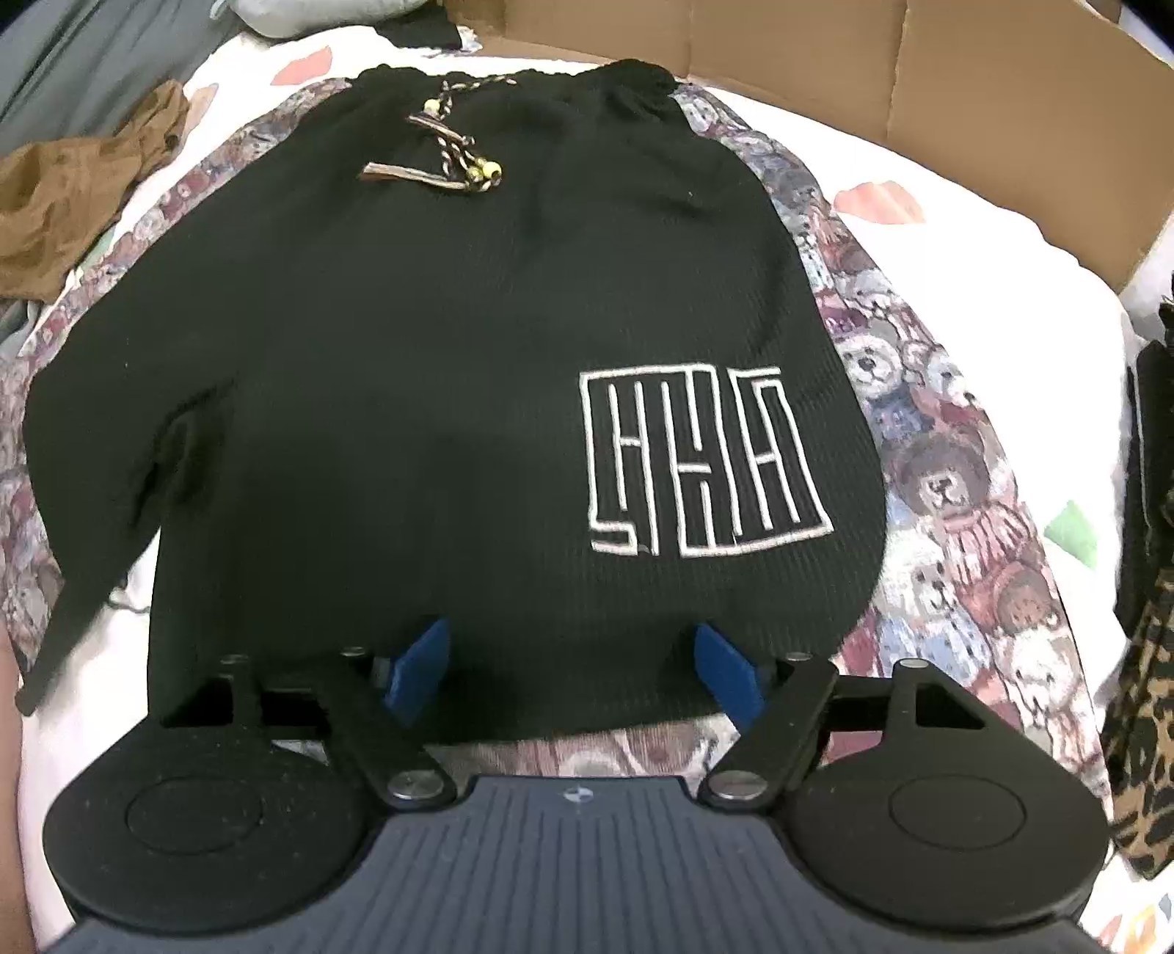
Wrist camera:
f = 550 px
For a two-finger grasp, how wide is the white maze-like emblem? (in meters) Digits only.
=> 0.085
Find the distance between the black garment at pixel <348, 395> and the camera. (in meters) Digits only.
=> 0.218
